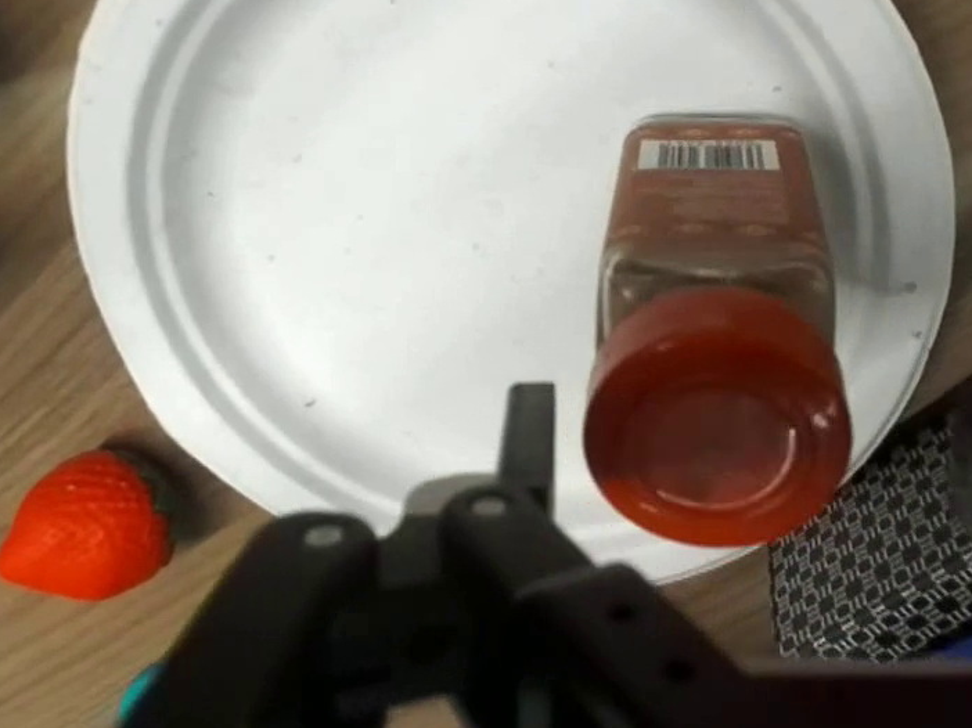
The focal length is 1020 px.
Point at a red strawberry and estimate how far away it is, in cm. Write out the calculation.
Position in the image: (85, 550)
Edge pixels: (20, 503), (170, 553)
Size in the image = sqrt((170 - 20)^2 + (553 - 503)^2) = 158 px
Actual size ≈ 4.4 cm
Depth = focal length * actual size / size in the image = 1020 * 4.4 / 158 = 28.4 cm
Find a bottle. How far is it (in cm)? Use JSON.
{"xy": [717, 418], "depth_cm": 16.9}
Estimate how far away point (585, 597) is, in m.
0.096
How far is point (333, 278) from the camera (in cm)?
28.1
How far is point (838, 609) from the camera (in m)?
0.247
